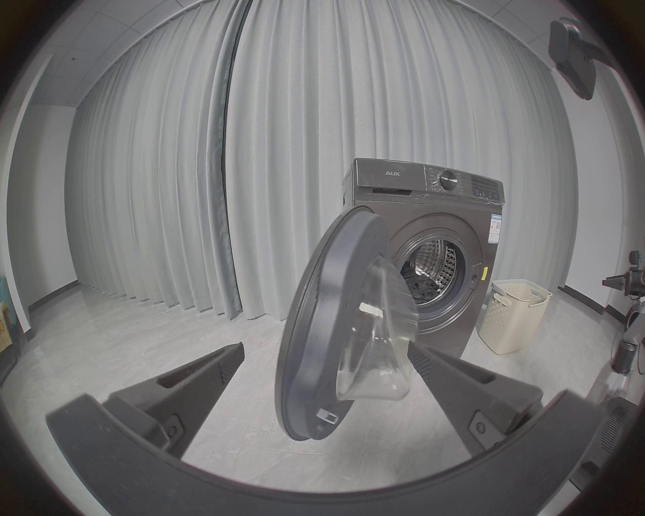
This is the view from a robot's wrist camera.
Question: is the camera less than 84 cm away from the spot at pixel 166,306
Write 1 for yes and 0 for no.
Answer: 0

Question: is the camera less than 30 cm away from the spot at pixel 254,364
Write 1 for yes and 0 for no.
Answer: 0

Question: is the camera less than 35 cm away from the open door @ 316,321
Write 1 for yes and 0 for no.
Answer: 1

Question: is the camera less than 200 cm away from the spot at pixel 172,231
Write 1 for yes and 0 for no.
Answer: 1

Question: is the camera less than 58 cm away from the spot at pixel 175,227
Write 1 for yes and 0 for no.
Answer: 0

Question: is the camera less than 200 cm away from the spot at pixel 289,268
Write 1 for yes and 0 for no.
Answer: 1

